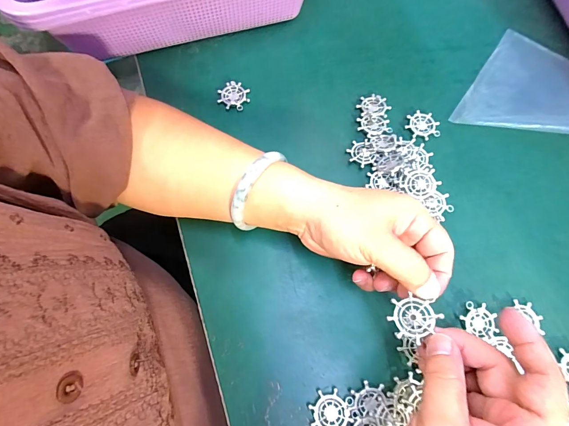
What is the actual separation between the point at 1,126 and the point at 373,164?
10.92 inches

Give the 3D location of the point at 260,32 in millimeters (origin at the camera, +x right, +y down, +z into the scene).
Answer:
(-28, -207, 368)

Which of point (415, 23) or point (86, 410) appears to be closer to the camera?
point (86, 410)

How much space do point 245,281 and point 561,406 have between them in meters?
0.212

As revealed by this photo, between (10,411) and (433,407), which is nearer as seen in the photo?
(10,411)

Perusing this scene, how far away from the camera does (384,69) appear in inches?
14.25

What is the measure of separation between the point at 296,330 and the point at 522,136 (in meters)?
0.300

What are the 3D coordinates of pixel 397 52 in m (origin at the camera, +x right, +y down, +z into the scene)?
(0.129, -0.184, 0.370)

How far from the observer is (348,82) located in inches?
14.00

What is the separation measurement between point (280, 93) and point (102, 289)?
0.254 metres

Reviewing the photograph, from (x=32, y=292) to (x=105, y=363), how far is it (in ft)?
0.179

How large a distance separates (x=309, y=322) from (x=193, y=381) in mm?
118

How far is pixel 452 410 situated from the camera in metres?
0.166

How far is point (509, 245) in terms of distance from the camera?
0.292 metres

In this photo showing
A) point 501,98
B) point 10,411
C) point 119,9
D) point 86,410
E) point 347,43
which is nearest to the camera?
point 10,411

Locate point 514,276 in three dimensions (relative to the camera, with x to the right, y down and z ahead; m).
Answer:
(0.202, 0.056, 0.282)

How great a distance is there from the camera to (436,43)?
0.374 m

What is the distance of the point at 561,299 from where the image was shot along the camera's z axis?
275 millimetres

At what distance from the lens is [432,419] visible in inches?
6.54

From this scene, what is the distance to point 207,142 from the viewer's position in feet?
0.815

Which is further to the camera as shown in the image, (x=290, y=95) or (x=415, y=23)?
(x=415, y=23)

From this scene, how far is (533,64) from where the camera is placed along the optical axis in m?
0.351

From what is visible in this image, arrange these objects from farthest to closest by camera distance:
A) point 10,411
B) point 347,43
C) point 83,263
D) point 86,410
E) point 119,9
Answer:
point 347,43
point 119,9
point 83,263
point 86,410
point 10,411
